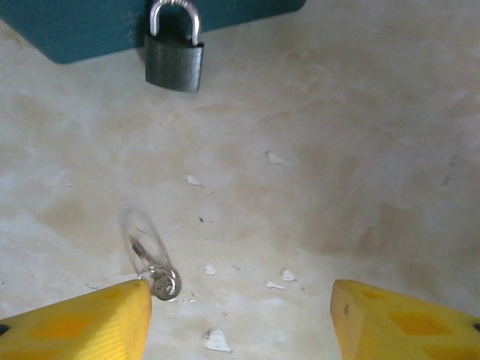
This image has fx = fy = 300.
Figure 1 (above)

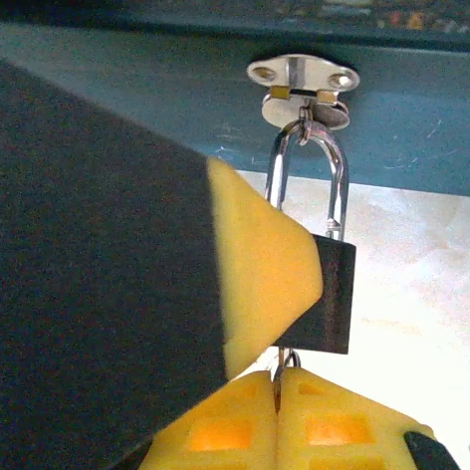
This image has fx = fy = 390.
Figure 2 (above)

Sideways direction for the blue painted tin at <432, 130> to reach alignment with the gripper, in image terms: left.
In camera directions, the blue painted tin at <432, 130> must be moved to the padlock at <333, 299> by 3 cm to the left, 4 cm down and 0 cm back.
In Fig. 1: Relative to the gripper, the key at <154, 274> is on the left.
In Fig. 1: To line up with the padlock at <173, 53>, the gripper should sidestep left.
